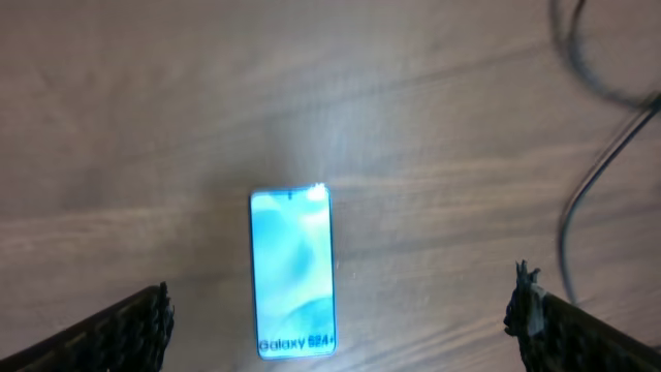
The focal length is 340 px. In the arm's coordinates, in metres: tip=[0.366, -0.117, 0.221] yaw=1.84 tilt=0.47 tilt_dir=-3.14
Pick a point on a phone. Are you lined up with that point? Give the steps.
Phone: at (290, 212)
Going straight down, the gripper lands at: (298, 223)
Error right in the image ≈ -0.008 m
Error up in the image ≈ 0.010 m
Image right, in the arm's axes = (cos(yaw), sin(yaw)) = (cos(1.84), sin(1.84)) = (-0.266, 0.964)
Image up, in the arm's axes = (-sin(yaw), cos(yaw)) = (-0.964, -0.266)
Move = error right × image right + error up × image up = -0.008 × (-0.266, 0.964) + 0.010 × (-0.964, -0.266) = (-0.008, -0.010) m
New position = tip + move = (0.366, -0.117) + (-0.008, -0.010) = (0.358, -0.127) m
Distance to move = √((-0.008)² + (-0.010)²) = 0.013 m
Lined up (within 0.02 m)? 0.013 < 0.02, so yes
